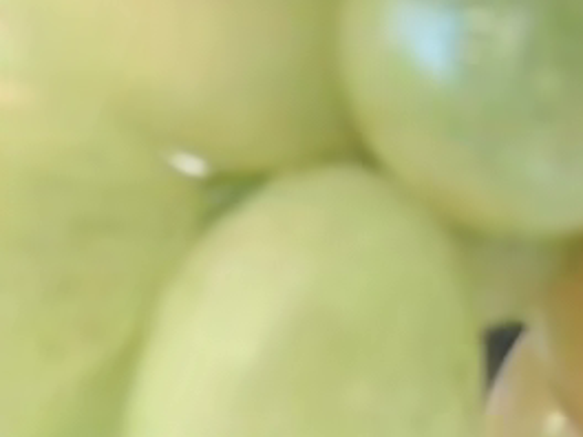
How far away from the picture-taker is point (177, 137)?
0.065 m

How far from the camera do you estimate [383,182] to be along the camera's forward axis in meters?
0.060

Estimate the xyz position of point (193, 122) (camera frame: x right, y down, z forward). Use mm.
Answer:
(-8, -8, 64)

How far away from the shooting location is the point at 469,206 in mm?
57

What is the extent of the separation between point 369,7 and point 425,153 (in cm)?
1.2

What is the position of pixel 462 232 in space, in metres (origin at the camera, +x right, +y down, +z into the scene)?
(0.015, 0.001, 0.062)

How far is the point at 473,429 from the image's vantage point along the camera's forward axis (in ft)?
0.199

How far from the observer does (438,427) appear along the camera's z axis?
5.7 cm

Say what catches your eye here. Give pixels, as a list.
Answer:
- grapes [279,261]

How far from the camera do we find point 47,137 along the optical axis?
0.063m

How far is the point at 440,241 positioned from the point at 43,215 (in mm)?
32

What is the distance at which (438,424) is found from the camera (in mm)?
57

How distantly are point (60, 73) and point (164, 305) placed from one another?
22 mm

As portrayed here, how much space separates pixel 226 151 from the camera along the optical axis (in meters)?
0.064

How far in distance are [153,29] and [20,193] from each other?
0.054 feet
